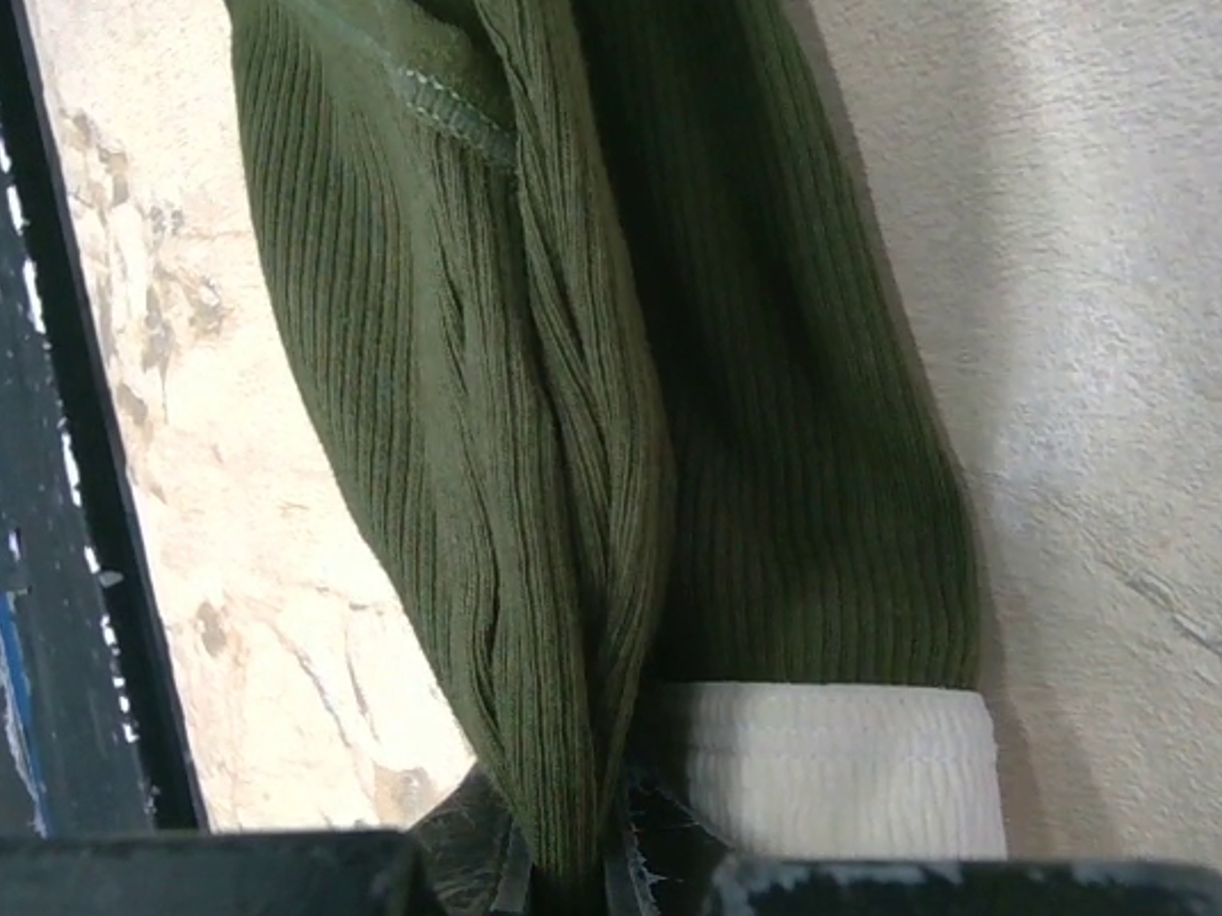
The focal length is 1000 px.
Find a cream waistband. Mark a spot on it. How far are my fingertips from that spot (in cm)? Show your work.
Where the fingertips would meet: at (573, 734), depth ≈ 14.6 cm
Cream waistband: at (837, 764), depth ≈ 11.2 cm
Ahead = object depth - fingertip depth = 11.2 - 14.6 = -3.4 cm
Right of the fingertips ≈ 3.0 cm
Down from the fingertips ≈ -0.5 cm
Straight-line distance = √(ahead² + right² + down²) = √((-3.4)² + 3.0² + (-0.5)²) = 4.6 cm
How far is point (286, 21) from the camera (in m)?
0.133
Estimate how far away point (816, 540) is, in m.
0.118
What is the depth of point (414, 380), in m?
0.122
